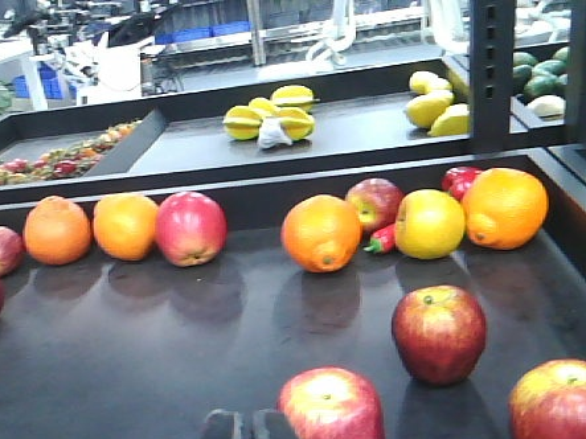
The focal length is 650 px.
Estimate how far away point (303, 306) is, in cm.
73.4
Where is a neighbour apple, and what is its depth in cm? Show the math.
Position in the image: (438, 327)
Endpoints: (439, 286), (439, 385)
Apparent size = 385 − 286 = 99 px
Real size ≈ 8.3 cm
Depth = focal length × real size ÷ apparent size = 650 × 8.3 ÷ 99 = 54.5 cm
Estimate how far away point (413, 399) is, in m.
0.549
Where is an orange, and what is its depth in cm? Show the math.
Position in the image: (505, 204)
Endpoints: (505, 168), (505, 249)
Apparent size = 249 − 168 = 81 px
Real size ≈ 9.4 cm
Depth = focal length × real size ÷ apparent size = 650 × 9.4 ÷ 81 = 75.4 cm
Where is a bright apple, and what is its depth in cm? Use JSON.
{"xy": [573, 415], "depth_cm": 39.8}
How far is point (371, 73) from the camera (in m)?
1.640
